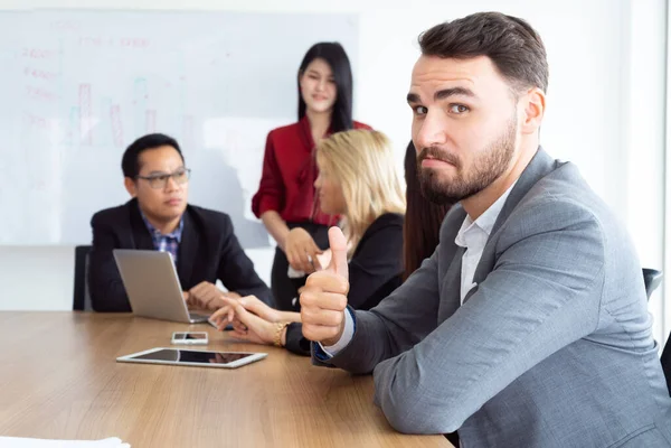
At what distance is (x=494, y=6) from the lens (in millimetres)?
4820

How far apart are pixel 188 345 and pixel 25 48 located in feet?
9.62

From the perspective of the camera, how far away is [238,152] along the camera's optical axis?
4613mm

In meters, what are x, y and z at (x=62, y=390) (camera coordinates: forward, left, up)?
(1.55, 0.49, -0.30)

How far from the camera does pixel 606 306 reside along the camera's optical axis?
1.35m

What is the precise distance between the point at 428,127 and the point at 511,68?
187mm

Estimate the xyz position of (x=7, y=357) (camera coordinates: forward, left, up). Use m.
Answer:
(1.91, 0.72, -0.29)

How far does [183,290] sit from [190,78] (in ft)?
5.60

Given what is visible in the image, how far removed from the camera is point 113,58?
4562 millimetres

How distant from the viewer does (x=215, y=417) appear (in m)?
1.33

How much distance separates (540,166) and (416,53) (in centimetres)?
329

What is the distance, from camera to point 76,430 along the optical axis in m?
1.25

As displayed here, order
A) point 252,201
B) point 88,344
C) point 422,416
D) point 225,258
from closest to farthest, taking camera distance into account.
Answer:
point 422,416 → point 88,344 → point 225,258 → point 252,201

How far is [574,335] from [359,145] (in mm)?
1854

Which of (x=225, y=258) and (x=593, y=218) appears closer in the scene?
(x=593, y=218)

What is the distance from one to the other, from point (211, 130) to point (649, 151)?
2376mm

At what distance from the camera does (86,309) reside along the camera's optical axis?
3.18 m

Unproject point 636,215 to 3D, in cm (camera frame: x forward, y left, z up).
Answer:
(474, -165, 5)

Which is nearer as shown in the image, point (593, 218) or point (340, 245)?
point (593, 218)

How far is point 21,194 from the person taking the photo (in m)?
4.49

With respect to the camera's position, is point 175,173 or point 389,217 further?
point 175,173

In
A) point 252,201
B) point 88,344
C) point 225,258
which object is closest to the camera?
point 88,344

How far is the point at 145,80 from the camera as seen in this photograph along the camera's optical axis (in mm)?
4574
